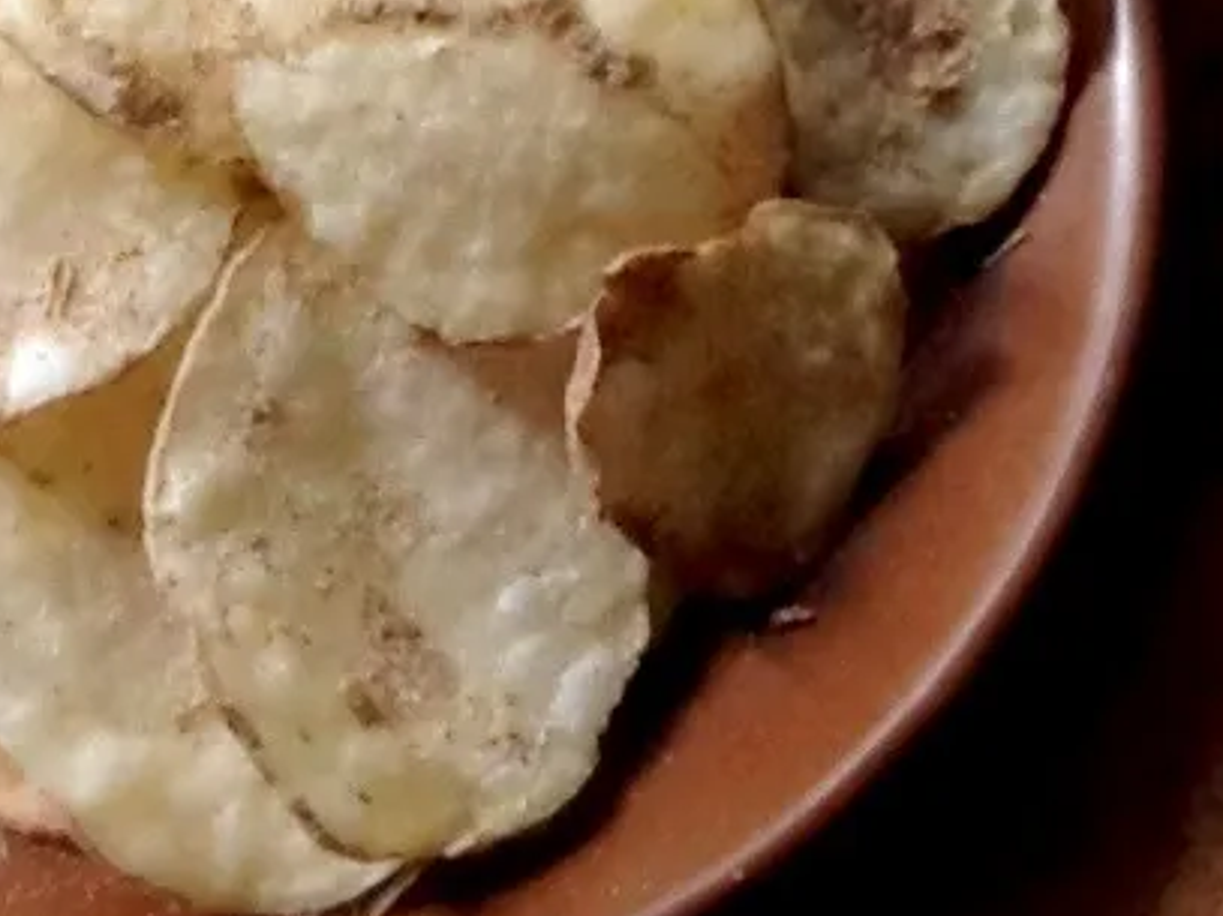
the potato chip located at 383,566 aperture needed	4.0 centimetres.
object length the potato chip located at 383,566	6.1 centimetres.
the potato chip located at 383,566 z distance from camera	42.9 centimetres.
